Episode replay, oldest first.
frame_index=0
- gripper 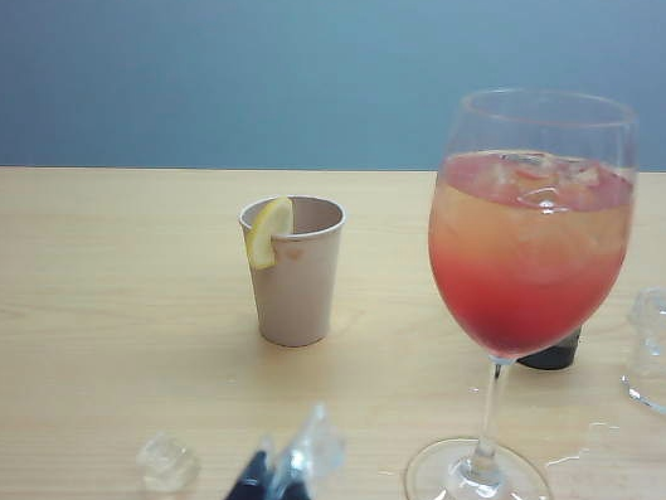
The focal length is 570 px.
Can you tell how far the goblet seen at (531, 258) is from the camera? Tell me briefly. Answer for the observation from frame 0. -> The depth of the goblet seen at (531, 258) is 21cm.
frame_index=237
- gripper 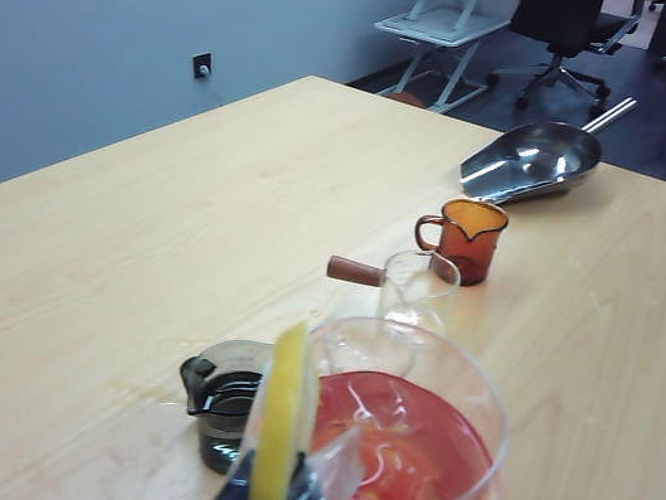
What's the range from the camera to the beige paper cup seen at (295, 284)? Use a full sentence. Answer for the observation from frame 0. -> The camera sees the beige paper cup seen at (295, 284) at a depth of 39cm.
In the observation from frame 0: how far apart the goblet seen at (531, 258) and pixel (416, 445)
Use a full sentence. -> As the crow flies, the goblet seen at (531, 258) to pixel (416, 445) is 17cm.
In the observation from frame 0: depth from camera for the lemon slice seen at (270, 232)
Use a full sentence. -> Measured from the camera, the lemon slice seen at (270, 232) is 37cm away.
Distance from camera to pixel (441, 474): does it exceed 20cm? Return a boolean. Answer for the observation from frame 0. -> True
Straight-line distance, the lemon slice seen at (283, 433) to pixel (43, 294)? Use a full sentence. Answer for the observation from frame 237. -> The Euclidean distance from the lemon slice seen at (283, 433) to pixel (43, 294) measures 45cm.
